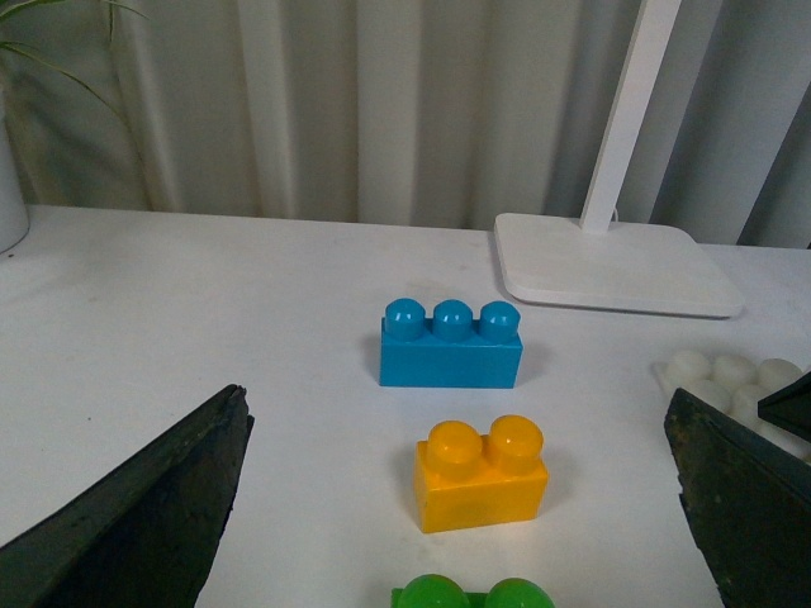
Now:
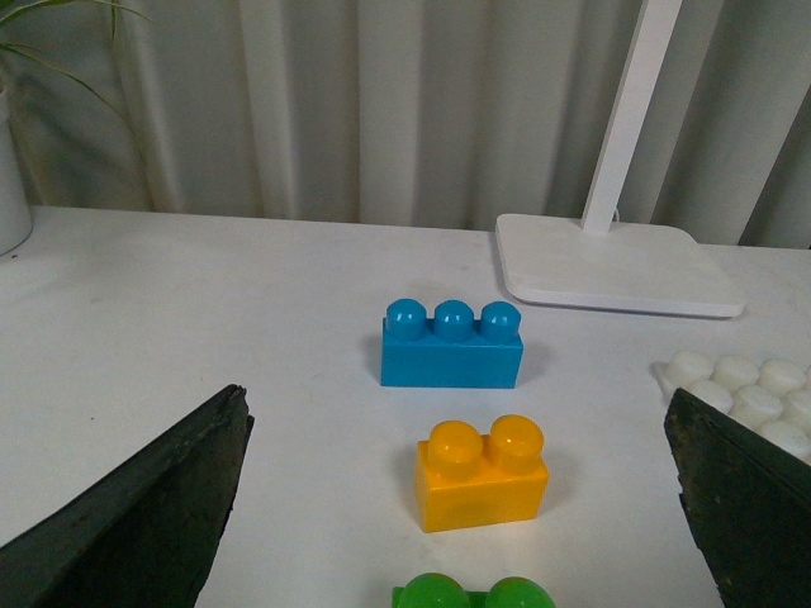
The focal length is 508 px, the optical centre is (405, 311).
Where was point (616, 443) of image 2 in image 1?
[615, 444]
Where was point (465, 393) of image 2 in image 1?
[464, 393]
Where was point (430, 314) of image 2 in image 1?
[429, 314]
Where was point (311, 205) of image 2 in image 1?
[309, 205]
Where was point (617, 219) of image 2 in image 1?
[616, 219]
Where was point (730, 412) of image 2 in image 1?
[729, 411]
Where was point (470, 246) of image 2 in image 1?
[469, 245]
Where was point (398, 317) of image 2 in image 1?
[397, 317]
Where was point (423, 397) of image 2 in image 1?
[422, 397]
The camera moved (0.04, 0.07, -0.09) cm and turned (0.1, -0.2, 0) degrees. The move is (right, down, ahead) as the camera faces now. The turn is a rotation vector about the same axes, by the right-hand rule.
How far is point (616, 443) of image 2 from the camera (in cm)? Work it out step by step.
Same point in image 1: (615, 444)
Lens distortion: small
With the camera's turn undone = (615, 444) rotated by (-0.1, 0.2, 0) degrees = (617, 445)
Disparity in y = 445 - 443 = 2 px, too small to triangulate
Depth by eye ≈ 32.4 cm
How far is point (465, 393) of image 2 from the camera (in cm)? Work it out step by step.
Same point in image 1: (464, 393)
Lens distortion: small
With the camera's turn undone = (464, 393) rotated by (-0.1, 0.2, 0) degrees = (466, 394)
Disparity in x = 466 - 465 = 1 px, too small to triangulate
Depth by eye ≈ 35.5 cm
